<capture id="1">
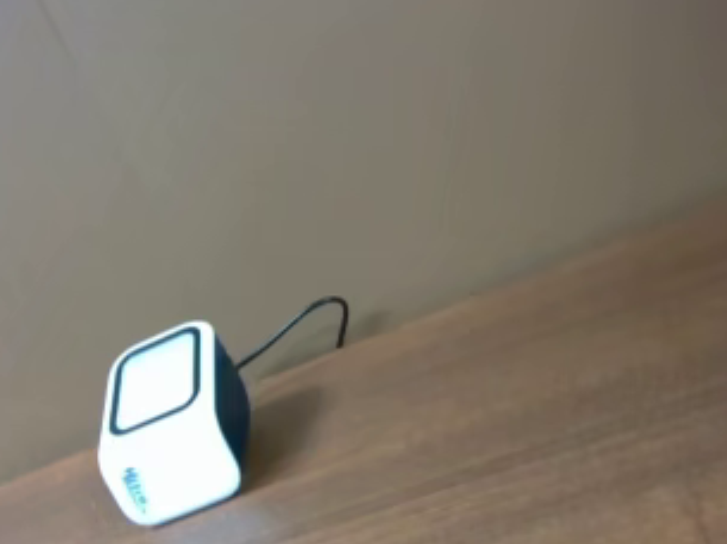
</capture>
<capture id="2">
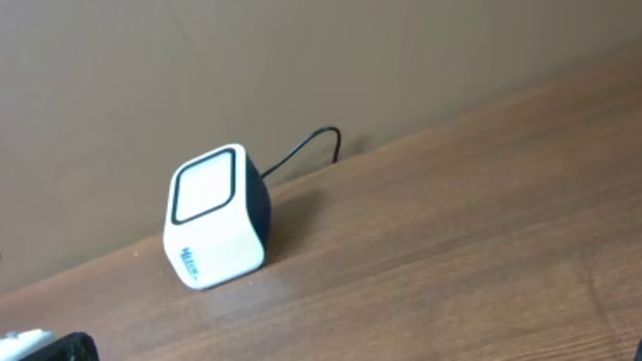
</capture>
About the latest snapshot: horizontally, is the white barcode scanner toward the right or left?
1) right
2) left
2)
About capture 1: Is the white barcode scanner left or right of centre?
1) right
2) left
2)
